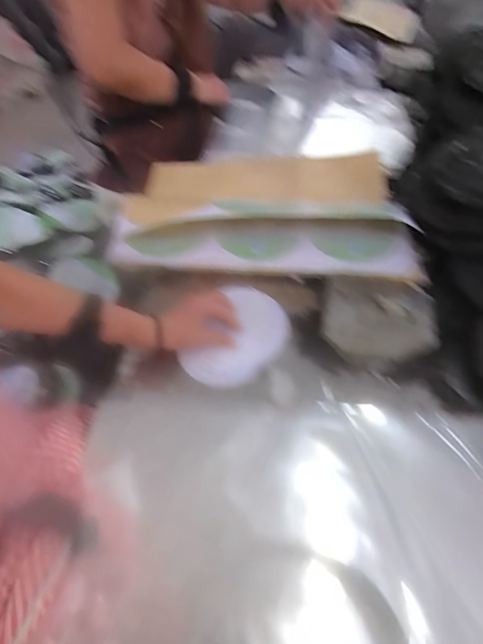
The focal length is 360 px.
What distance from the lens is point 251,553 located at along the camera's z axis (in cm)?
37.7

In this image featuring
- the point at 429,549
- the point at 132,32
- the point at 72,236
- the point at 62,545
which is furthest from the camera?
the point at 72,236

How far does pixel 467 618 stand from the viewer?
327 millimetres

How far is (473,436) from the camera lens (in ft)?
1.427

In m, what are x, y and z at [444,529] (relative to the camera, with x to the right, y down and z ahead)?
(0.211, 0.215, 0.372)

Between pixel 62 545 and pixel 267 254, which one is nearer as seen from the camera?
pixel 62 545

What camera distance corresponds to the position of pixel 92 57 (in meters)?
0.728

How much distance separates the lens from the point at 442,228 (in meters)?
0.544

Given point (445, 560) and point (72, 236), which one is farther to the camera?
point (72, 236)

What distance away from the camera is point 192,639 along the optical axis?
0.338 meters

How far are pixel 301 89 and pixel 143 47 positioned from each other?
638mm

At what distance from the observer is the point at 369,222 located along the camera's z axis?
0.565 metres

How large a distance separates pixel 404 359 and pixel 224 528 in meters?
0.307

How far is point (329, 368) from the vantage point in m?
0.493

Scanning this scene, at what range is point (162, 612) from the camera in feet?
1.153

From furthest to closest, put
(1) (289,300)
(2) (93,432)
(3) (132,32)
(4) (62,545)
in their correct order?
(3) (132,32) > (1) (289,300) > (2) (93,432) > (4) (62,545)

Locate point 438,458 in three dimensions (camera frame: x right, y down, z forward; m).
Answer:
(0.229, 0.158, 0.416)

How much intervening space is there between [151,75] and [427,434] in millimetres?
815

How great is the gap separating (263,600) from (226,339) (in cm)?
29.4

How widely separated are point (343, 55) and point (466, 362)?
104.9cm

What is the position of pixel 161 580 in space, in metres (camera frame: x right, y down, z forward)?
(-0.081, 0.261, 0.368)

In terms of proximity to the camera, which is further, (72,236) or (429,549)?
(72,236)

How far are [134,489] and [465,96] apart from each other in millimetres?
845
